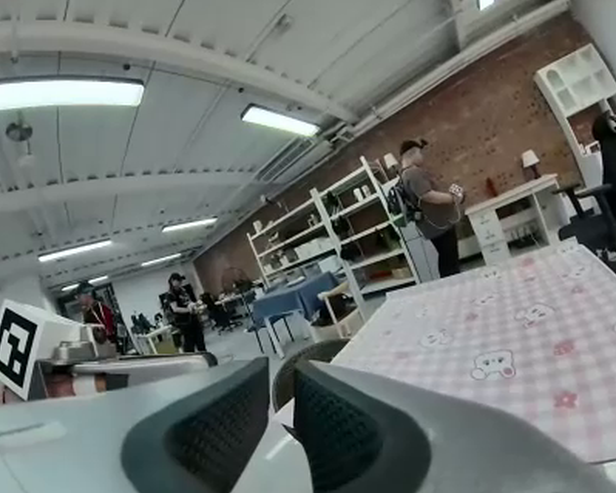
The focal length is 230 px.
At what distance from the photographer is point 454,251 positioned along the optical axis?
2.003 metres

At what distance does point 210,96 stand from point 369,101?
96.90 inches

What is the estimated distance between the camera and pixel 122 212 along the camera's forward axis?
3.090m

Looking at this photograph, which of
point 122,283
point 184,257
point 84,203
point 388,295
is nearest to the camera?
point 388,295

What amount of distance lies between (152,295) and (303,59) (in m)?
5.247

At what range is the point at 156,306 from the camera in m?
4.537

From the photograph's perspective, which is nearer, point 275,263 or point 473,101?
point 473,101

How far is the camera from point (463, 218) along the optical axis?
3.093 m

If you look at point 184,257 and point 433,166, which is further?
point 184,257

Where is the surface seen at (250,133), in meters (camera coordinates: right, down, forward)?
(-0.744, -1.519, 2.890)

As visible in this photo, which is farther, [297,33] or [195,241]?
[195,241]

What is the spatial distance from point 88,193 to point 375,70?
3868 millimetres

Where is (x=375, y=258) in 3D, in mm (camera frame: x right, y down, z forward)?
(1001, 180, 3409)

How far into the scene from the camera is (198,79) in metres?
1.656

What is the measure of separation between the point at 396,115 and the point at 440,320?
3.589m

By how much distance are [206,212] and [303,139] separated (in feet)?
9.105

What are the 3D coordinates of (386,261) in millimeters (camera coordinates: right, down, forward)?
(1252, 244, 3661)

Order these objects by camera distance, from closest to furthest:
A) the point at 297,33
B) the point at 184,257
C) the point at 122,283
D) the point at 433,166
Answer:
the point at 297,33, the point at 433,166, the point at 122,283, the point at 184,257

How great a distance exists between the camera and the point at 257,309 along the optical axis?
260.5 cm

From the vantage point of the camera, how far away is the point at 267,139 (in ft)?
10.623

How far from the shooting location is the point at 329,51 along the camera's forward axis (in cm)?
200.4

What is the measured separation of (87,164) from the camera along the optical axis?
1.799 m

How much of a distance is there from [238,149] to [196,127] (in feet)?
2.925
